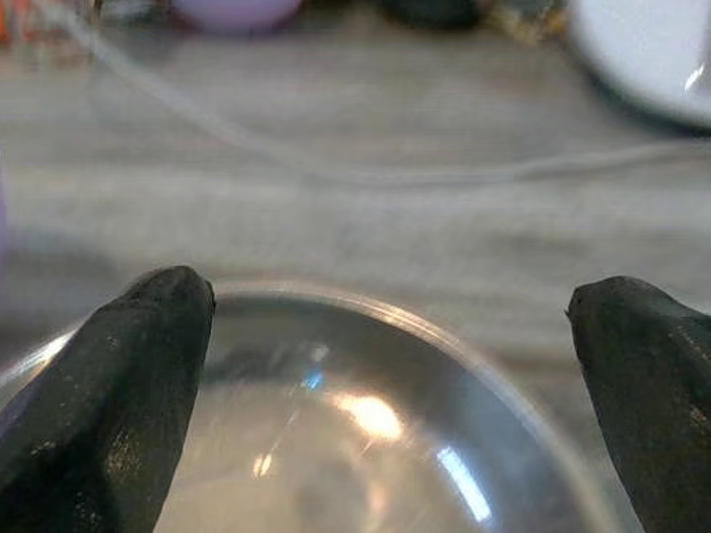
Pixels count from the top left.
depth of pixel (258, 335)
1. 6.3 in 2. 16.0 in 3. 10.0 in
1
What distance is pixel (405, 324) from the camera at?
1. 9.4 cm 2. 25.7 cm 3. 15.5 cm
3
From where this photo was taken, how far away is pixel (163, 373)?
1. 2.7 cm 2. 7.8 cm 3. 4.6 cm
2
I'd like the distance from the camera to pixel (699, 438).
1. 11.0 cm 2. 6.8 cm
2
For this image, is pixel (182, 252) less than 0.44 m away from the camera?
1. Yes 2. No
1
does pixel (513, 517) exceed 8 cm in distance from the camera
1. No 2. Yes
2
